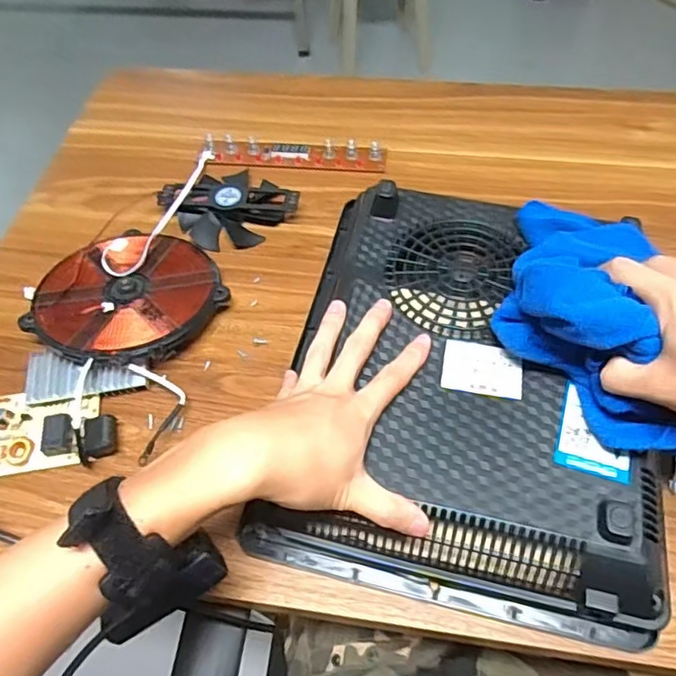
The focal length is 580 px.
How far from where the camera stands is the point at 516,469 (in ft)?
1.226

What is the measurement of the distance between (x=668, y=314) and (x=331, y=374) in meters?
0.209

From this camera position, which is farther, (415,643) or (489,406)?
(415,643)

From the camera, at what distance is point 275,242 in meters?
0.575

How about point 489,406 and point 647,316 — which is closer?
point 647,316

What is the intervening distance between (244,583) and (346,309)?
211 millimetres

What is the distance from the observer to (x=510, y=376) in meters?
0.413

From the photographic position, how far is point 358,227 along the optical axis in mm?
519

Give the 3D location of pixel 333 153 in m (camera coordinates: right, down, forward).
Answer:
(-0.005, -0.201, 0.627)

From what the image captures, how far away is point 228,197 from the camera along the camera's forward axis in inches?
22.72

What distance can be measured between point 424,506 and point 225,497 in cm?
13.1

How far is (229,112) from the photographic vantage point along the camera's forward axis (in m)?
0.678

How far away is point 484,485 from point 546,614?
9.4 cm

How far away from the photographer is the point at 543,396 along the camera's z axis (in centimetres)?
40.3

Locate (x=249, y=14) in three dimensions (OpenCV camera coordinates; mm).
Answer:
(-347, -1271, 2265)

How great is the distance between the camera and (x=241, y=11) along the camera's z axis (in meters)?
2.250

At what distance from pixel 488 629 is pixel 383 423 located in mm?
146

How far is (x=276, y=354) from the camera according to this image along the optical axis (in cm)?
50.0

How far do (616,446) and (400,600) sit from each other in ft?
0.568

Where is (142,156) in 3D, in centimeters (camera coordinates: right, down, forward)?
(-21.6, -20.1, 63.7)

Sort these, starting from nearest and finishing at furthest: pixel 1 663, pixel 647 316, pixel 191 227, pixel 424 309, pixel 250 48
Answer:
pixel 1 663, pixel 647 316, pixel 424 309, pixel 191 227, pixel 250 48

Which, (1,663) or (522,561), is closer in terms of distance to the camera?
(1,663)

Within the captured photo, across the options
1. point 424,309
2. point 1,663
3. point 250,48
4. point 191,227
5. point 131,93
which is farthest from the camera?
point 250,48
